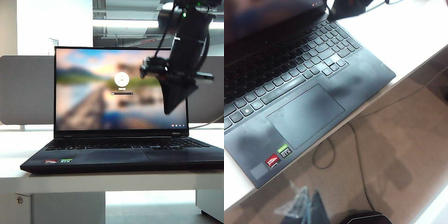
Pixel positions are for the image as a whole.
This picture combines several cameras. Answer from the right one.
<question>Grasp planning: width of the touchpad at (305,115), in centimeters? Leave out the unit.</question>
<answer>7</answer>
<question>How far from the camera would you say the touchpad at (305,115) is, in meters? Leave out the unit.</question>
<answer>0.37</answer>
